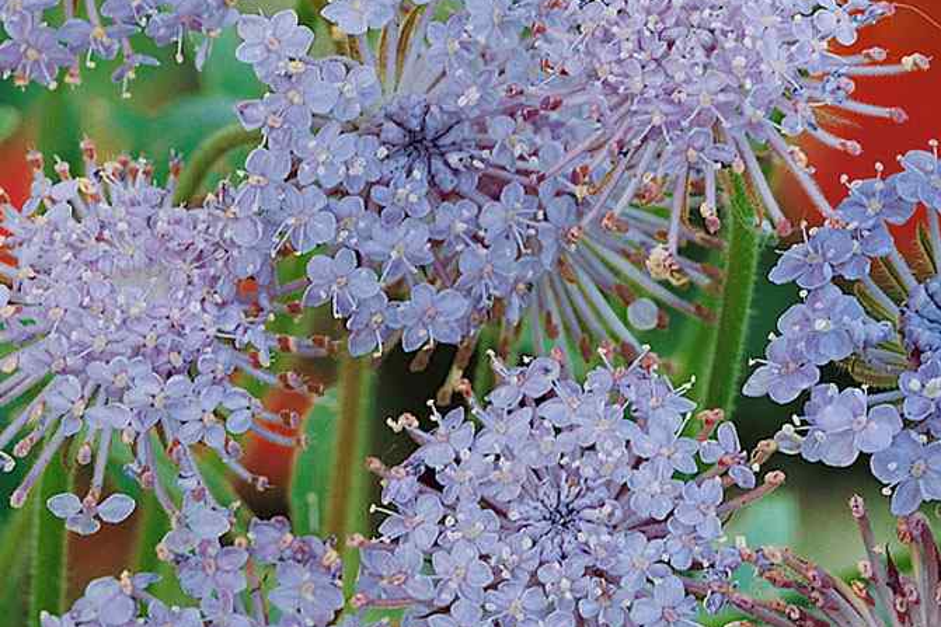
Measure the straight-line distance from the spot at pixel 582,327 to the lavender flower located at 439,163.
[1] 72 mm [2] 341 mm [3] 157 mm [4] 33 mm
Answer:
4
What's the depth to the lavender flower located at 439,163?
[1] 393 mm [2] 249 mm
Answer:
1
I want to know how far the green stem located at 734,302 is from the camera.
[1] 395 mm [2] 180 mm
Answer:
1
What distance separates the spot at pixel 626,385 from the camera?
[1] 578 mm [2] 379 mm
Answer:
2
